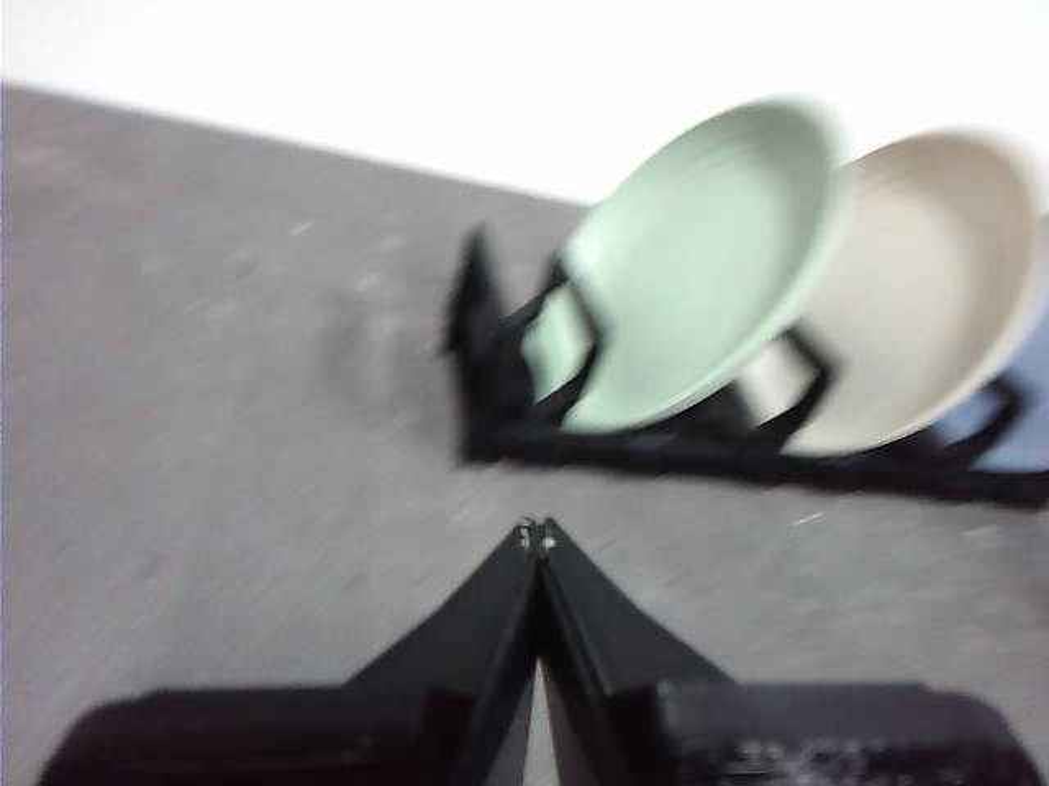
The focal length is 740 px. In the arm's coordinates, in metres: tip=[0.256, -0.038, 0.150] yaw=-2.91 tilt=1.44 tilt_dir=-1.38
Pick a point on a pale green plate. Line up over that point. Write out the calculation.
Pale green plate: pixel (697, 261)
Where the gripper would land: below the image
Error right in the image ≈ 0.097 m
Error up in the image ≈ 0.290 m
Image right, in the arm's axes = (cos(yaw), sin(yaw)) = (cos(-2.91), sin(-2.91)) = (-0.973, -0.230)
Image up, in the arm's axes = (-sin(yaw), cos(yaw)) = (0.230, -0.973)
Move = error right × image right + error up × image up = 0.097 × (-0.973, -0.230) + 0.290 × (0.230, -0.973) = (-0.028, -0.304) m
Goal = tip + move = (0.256, -0.038) + (-0.028, -0.304) = (0.228, -0.342) m
Distance to move = √((-0.028)² + (-0.304)²) = 0.305 m
Lined up before the move (within 0.02 m)? 0.305 ≥ 0.02, so no
